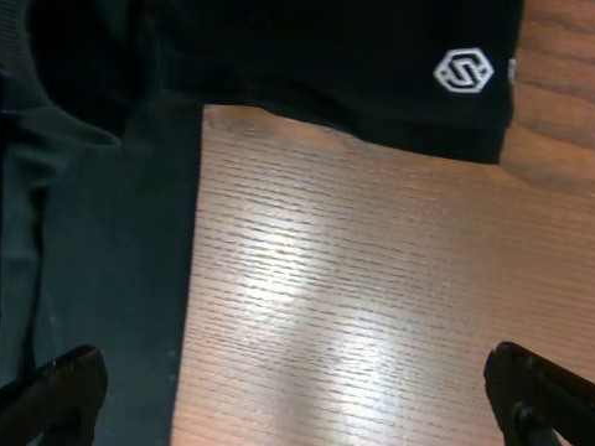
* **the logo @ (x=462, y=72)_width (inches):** 0.7
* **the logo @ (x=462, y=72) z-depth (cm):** 14.8
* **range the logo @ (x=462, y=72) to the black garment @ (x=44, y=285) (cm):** 20.6
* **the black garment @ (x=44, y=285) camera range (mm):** 191
